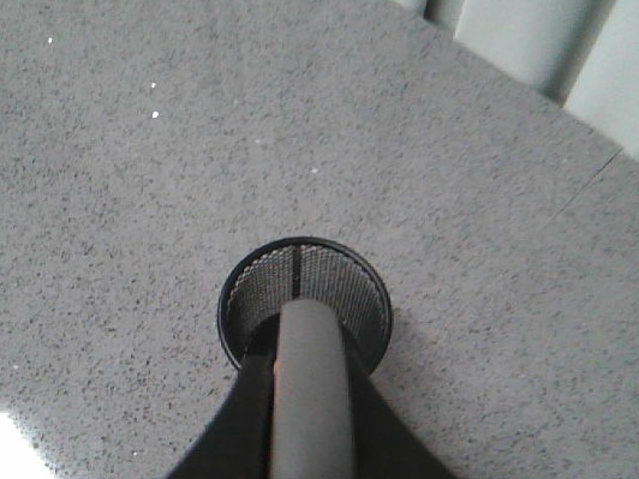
From the camera's viewpoint, is pixel (220,31) closer in than pixel (177,293)?

no

From the camera's viewpoint, is pixel (260,228) closer in than pixel (136,75)?

yes

From the camera's viewpoint, is pixel (524,249) closer in than pixel (87,463)?

no

What is the depth value of pixel (566,273)? Give it in inches. A rough figure will do.

Somewhere near 17 inches.

How far off is pixel (87,463) from pixel (524,249)? Give it in inches. A rough figure will do.

About 13 inches apart.

Pixel (260,228) from pixel (220,31), distance? Give it in inches. A rough figure will do.

About 8 inches, straight-line.

